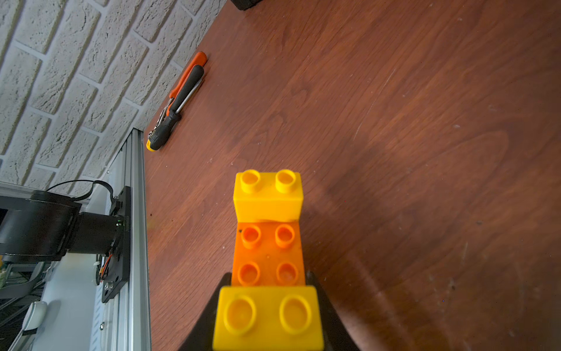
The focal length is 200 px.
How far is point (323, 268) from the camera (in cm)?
12.7
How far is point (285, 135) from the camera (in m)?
0.181
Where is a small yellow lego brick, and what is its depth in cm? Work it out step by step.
Position in the image: (254, 311)
Edges: (216, 318), (320, 318)
Span in the image = 320 - 216 = 104 px
Real span ≈ 3.0 cm
Distance from the camera = focal length × real span / span in the image = 200 × 3.0 / 104 = 5.8 cm
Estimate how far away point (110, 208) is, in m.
0.379
